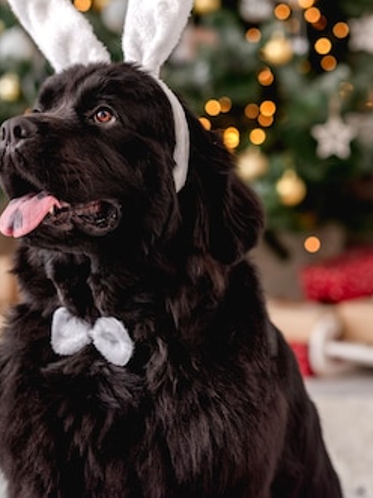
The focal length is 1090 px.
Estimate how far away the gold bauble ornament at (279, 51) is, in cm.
329.9
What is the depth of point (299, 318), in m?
3.15
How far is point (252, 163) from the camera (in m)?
3.21
